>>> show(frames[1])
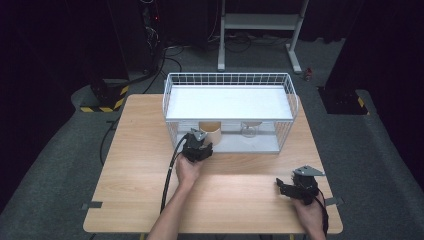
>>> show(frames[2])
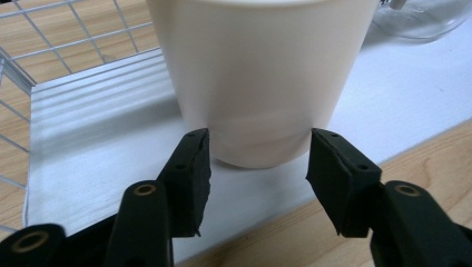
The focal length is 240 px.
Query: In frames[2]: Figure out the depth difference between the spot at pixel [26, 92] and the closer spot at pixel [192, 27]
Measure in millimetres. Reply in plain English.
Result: The spot at pixel [26, 92] is farther by 97 millimeters.
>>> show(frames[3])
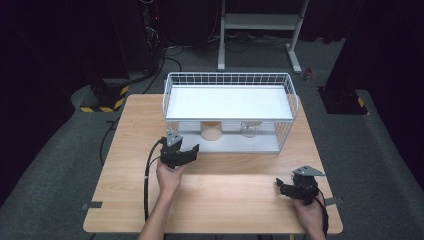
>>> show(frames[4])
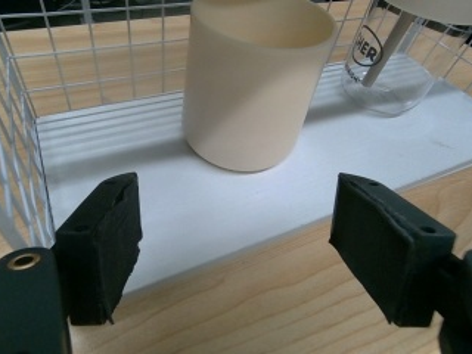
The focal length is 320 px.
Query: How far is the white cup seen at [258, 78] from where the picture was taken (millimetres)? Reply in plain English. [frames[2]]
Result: Depth: 84 millimeters.
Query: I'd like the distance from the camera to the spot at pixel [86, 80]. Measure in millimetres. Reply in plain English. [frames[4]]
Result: Maybe 284 millimeters.
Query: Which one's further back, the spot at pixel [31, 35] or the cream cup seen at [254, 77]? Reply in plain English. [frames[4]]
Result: The spot at pixel [31, 35] is further.
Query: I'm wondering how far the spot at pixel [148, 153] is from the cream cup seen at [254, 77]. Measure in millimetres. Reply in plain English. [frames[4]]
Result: Roughly 94 millimeters.
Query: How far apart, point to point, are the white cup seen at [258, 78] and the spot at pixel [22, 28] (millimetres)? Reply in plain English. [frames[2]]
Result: 280 millimeters
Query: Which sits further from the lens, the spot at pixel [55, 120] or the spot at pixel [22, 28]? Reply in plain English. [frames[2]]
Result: The spot at pixel [22, 28] is farther.
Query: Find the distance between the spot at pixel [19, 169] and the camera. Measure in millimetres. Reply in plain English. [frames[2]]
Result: Roughly 154 millimeters from the viewpoint.
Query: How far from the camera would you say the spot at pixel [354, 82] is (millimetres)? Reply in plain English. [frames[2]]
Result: 162 millimeters, roughly.
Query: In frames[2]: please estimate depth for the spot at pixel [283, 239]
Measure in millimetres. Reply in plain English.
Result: Roughly 127 millimeters.
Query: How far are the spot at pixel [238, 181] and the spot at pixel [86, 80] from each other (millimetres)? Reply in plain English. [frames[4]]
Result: Around 181 millimeters.
